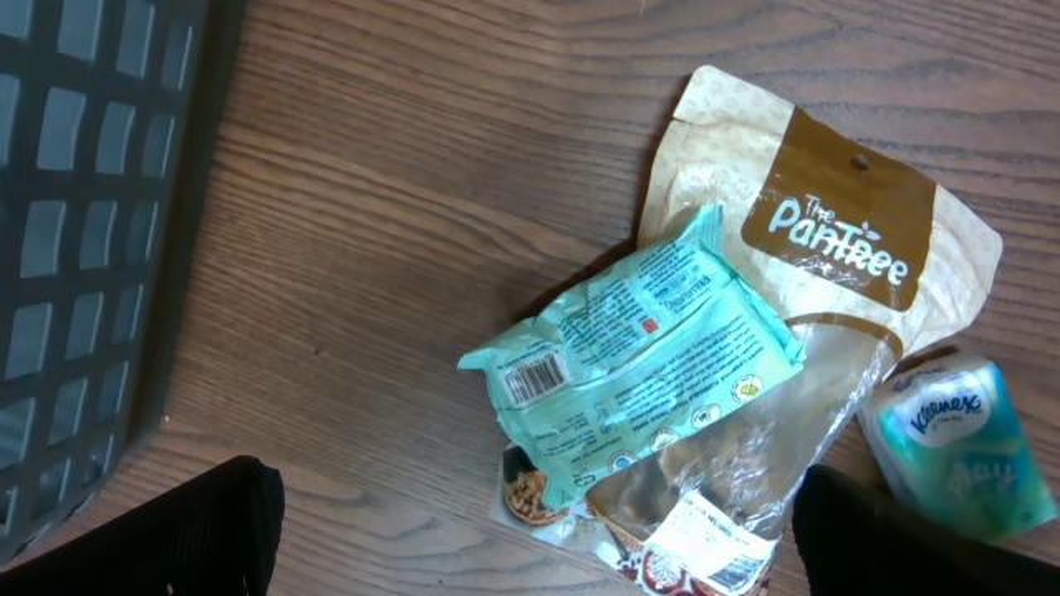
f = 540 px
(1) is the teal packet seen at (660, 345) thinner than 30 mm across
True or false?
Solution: false
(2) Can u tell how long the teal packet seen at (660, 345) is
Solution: 11.4 cm
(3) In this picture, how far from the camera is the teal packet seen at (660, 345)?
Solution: 21.4 cm
